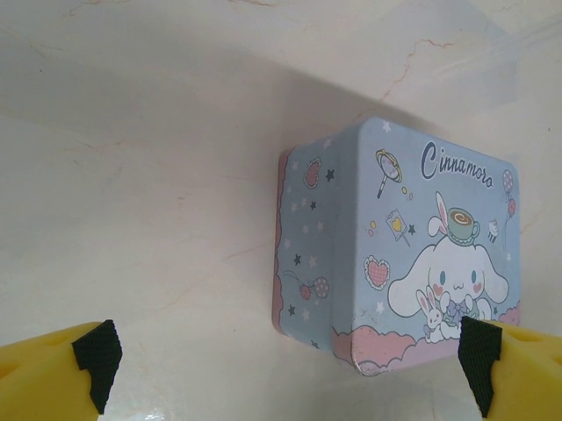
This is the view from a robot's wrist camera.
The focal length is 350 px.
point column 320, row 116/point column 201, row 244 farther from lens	point column 320, row 116
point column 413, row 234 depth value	7.4 inches
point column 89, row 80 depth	6.7 inches
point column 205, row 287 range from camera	7.8 inches
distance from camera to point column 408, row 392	11.5 inches
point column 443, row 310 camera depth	7.9 inches
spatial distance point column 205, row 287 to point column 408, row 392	8.3 inches
